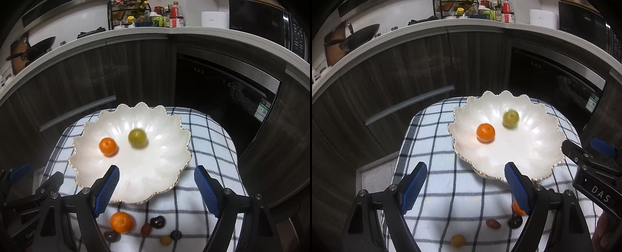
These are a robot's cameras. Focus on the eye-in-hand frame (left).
Operator: Quick check: how far is the white scalloped bowl at x=155, y=171 from the dark appliance door at x=222, y=91?
A) 185.7 cm
B) 43.7 cm
C) 21.2 cm
D) 90.1 cm
Robot: B) 43.7 cm
Operator: Would you say the checked cloth at x=209, y=139 sits under 70 cm away from the camera?
A) Yes
B) No
Robot: A) Yes
Operator: Give the depth of the blurred green fruit at x=137, y=138 relative to the camera.
A) 48.6 cm
B) 28.5 cm
Robot: B) 28.5 cm
Operator: Compared to the white scalloped bowl at x=155, y=171, how much farther from the lens is the dark appliance door at x=222, y=91?
A) 84.3 cm
B) 18.1 cm
C) 39.1 cm
Robot: B) 18.1 cm
